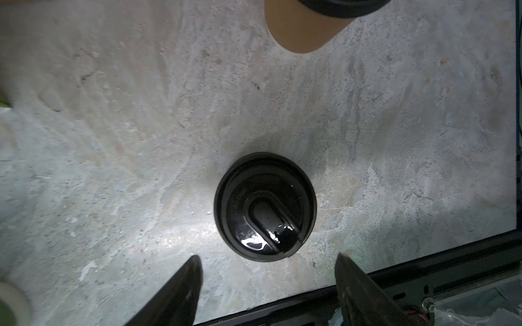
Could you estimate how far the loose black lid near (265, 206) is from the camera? 142 mm.
